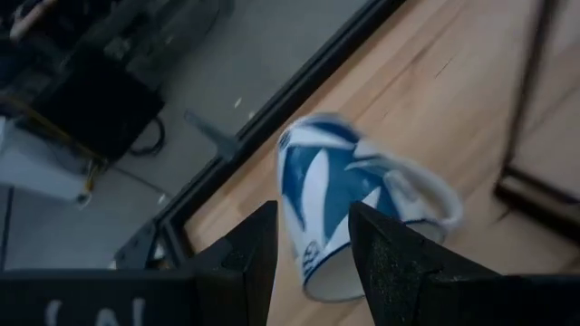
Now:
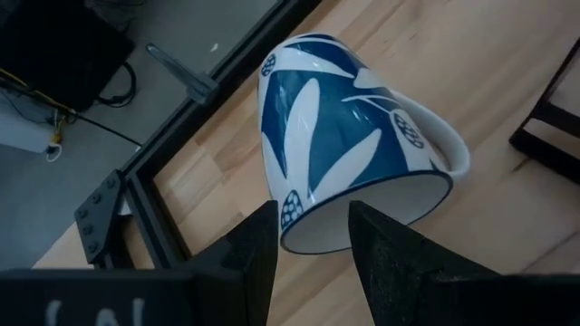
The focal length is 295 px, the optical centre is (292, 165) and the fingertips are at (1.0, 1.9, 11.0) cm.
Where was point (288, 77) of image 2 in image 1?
[302, 150]
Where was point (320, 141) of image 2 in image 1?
[332, 200]
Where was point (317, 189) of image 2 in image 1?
[331, 239]
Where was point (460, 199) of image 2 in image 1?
[454, 244]
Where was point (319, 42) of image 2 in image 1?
[325, 122]
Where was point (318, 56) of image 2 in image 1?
[324, 134]
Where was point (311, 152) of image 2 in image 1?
[325, 209]
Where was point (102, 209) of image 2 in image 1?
[139, 252]
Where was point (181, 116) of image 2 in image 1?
[210, 171]
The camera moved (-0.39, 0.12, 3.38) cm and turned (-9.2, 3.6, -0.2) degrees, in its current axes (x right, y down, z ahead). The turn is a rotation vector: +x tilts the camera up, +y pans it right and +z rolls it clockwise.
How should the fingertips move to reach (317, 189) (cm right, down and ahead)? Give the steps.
In image 1: (331, 239)
Lens distortion: small
With the camera's turn undone = (331, 239) rotated by (9.2, -3.6, 0.2) degrees = (311, 190)
Shift in x = 311 - 317 = -6 px, too small to triangulate
Depth ≈ 11.6 cm
Right of the camera = (x - centre x) × depth / focal length = (317 - 292) × 11.6 / 295 = 1.0 cm
Down from the camera = (y - centre y) × depth / focal length = (189 - 165) × 11.6 / 295 = 0.9 cm
From the fingertips = (right, down, depth) - fingertips = (1.0, 0.9, 11.6) - (1.0, 1.9, 11.0) = (0.0, -1.0, 0.6) cm
Would the fingertips close on that exact spot? maybe
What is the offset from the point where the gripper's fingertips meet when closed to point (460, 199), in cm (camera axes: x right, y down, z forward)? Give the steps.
In image 1: (454, 244)
Lens distortion: small
With the camera's turn undone = (454, 244) rotated by (9.2, -3.6, 0.2) degrees = (426, 194)
Shift in x = 426 - 460 = -34 px
Pixels from centre = 426 - 292 = 134 px
Depth = (focal length × move right - pixels from centre × move ahead) / shift = (295 × (-0.39) - 134 × 3.38) / (-34) = (-115.05 - 452.92) / (-34) = -567.97 / (-34) = 16.7 cm
Right of the camera = (x - centre x) × depth / focal length = (460 - 292) × 16.7 / 295 = 9.5 cm
Down from the camera = (y - centre y) × depth / focal length = (199 - 165) × 16.7 / 295 = 1.9 cm
From the fingertips = (right, down, depth) - fingertips = (9.5, 1.9, 16.7) - (1.0, 1.9, 11.0) = (8.5, 0.0, 5.7) cm
Would the fingertips close on that exact spot? no
